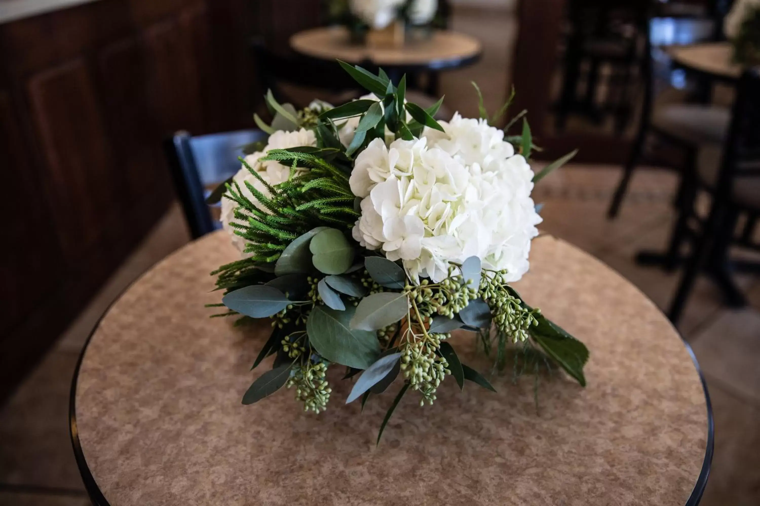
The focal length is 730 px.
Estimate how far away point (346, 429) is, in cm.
93.2
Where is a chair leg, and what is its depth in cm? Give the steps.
Location: (697, 259)
Endpoints: (671, 320), (721, 203)
Size in the image = sqrt((721 - 671)**2 + (320 - 203)**2) = 127 px
True size ~ 31.6 cm
Depth = focal length * true size / size in the image = 730 * 31.6 / 127 = 181.6 cm
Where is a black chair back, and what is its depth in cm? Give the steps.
Location: (204, 170)
Endpoints: (190, 232), (223, 133)
Size in the image = sqrt((223 - 190)**2 + (232 - 133)**2) = 104 px
True size ~ 18.7 cm
Depth = focal length * true size / size in the image = 730 * 18.7 / 104 = 131.3 cm
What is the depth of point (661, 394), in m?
0.981
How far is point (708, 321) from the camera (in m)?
1.930
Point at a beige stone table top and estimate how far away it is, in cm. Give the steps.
Location: (387, 57)
Endpoints: (290, 45), (479, 52)
Size in the image = sqrt((479 - 290)**2 + (52 - 45)**2) = 189 px
True size ~ 58.9 cm
Depth = focal length * true size / size in the image = 730 * 58.9 / 189 = 227.5 cm
